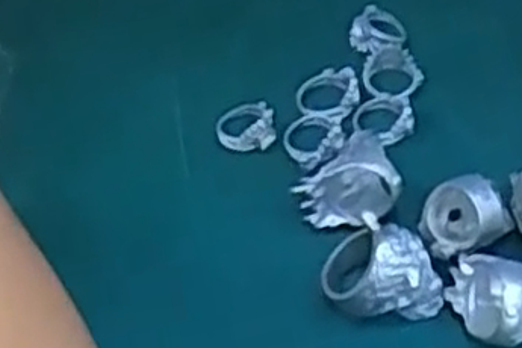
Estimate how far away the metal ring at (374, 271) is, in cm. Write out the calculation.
Endpoints: (320, 284), (443, 285)
Real span ≈ 3.8 cm
Span in the image = √((443 − 320)² + (285 − 284)²) = 123 px
Focal length ≈ 1010 px
Depth = focal length × real span / span in the image = 1010 × 3.8 / 123 = 31.2 cm
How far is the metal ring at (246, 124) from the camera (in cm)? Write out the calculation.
Endpoints: (214, 127), (275, 127)
Real span ≈ 2.3 cm
Span in the image = 275 − 214 = 61 px
Depth = focal length × real span / span in the image = 1010 × 2.3 / 61 = 38.1 cm
